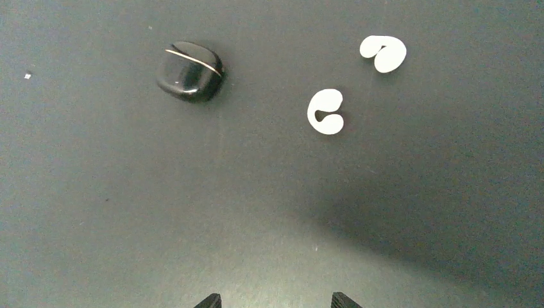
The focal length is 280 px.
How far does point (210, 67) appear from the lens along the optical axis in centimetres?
20.3

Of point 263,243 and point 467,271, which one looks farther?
point 263,243

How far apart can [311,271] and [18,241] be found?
0.904 feet

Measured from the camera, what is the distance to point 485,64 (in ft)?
0.523

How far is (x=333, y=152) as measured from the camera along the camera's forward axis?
0.583 ft

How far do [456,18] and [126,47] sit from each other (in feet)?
0.894

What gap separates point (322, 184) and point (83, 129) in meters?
0.231

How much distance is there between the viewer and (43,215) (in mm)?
255

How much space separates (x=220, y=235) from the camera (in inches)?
7.52

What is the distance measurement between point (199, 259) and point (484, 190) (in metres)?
0.178

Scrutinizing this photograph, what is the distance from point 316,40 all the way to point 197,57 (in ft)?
0.290

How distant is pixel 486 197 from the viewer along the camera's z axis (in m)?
0.145

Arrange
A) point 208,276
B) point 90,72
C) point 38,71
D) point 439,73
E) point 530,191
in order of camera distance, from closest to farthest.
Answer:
1. point 530,191
2. point 439,73
3. point 208,276
4. point 90,72
5. point 38,71

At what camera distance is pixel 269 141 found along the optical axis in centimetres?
19.4

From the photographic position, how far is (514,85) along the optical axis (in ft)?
0.500

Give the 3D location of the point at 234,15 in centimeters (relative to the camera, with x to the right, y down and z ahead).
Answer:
(-2.9, -11.6, 23.0)

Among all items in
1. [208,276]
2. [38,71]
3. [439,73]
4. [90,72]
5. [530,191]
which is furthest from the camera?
[38,71]

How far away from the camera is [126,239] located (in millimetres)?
217

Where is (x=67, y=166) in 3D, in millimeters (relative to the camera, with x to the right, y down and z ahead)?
(-189, 11, 258)

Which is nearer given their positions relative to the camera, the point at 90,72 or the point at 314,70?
the point at 314,70

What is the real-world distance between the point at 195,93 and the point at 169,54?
40 millimetres

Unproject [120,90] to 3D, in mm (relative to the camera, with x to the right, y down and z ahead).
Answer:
(-137, -60, 256)

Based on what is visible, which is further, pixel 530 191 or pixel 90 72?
pixel 90 72
